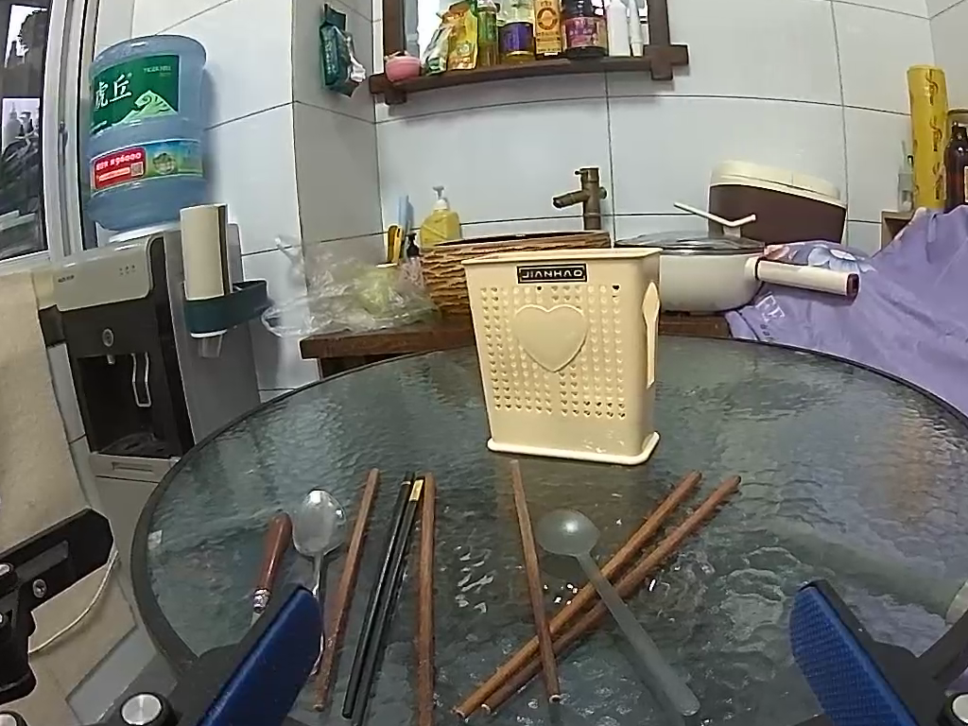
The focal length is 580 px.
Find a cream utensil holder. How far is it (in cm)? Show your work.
Position in the image: (564, 325)
Edges: (562, 250), (562, 457)
Apparent size = 457 − 250 = 207 px
Real size ≈ 16.0 cm
Distance = focal length × real size ÷ apparent size = 580 × 16.0 ÷ 207 = 44.8 cm
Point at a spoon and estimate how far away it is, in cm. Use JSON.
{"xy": [570, 534], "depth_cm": 33.0}
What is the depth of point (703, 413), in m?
0.538
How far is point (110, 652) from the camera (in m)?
0.959
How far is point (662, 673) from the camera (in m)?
0.232
